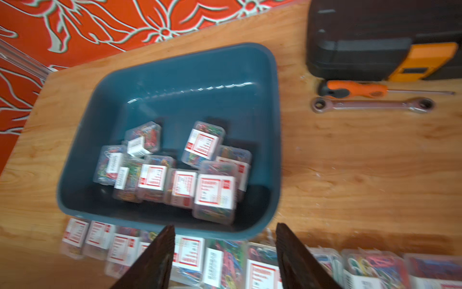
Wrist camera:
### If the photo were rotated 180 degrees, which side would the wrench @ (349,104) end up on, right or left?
left

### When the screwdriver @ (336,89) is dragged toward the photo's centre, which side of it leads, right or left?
left

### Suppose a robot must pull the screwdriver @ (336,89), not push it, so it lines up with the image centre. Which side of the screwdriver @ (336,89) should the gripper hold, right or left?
left

